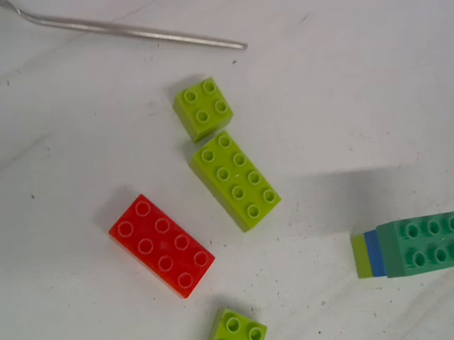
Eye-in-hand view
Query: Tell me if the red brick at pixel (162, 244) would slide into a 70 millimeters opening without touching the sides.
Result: yes
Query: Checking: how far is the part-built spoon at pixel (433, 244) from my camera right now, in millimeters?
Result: The estimated depth of the part-built spoon at pixel (433, 244) from the camera is 249 millimeters.
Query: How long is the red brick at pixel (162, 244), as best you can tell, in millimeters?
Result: The maximum extent of the red brick at pixel (162, 244) is roughly 64 millimeters.
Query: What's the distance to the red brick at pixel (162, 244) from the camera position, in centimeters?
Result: In this image, the depth of the red brick at pixel (162, 244) is roughly 25.3 centimeters.
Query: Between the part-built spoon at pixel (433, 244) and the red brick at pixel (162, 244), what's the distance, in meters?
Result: The direct distance between the part-built spoon at pixel (433, 244) and the red brick at pixel (162, 244) works out to 0.174 meters.
